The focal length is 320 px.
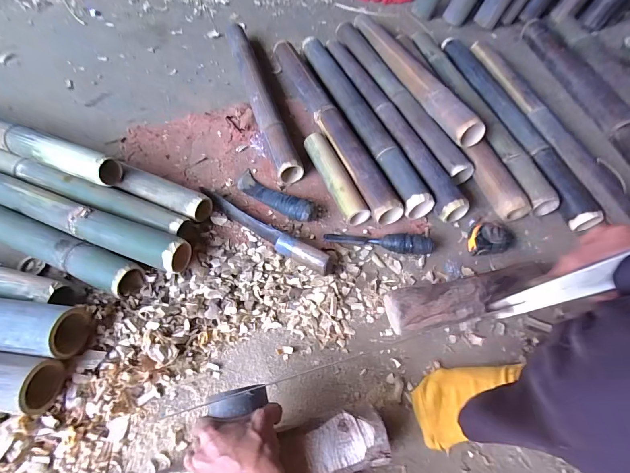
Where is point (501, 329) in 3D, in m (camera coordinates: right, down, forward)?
(0.307, 0.153, 0.523)

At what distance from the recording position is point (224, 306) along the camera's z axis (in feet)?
1.736

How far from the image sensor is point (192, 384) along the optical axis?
0.480m

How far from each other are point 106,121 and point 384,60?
743 mm

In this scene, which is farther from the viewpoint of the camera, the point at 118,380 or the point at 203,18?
the point at 203,18

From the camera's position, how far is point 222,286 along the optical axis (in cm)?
54.7

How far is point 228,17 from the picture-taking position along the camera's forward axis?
43.18 inches

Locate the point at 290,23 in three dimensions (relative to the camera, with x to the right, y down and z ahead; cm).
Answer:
(-8.7, -75.1, 112.2)

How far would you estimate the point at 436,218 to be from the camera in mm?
630

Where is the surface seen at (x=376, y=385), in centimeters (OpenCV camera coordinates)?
(9.3, 22.6, 48.1)

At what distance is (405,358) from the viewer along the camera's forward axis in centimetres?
50.2

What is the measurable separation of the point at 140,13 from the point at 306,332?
1283 mm

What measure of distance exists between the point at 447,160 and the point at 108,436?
2.413ft

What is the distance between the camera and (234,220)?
2.074 ft

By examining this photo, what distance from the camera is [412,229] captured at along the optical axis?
624 mm

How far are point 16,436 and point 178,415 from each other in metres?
0.193

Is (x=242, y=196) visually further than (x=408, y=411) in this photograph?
Yes

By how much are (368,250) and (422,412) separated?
0.893 ft

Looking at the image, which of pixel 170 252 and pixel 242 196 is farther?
pixel 242 196

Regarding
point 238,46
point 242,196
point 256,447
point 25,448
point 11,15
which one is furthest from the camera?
point 11,15

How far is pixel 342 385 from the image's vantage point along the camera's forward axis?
48.3 cm

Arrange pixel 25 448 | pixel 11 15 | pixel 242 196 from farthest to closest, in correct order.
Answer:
pixel 11 15
pixel 242 196
pixel 25 448

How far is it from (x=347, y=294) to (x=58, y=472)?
46.7 cm
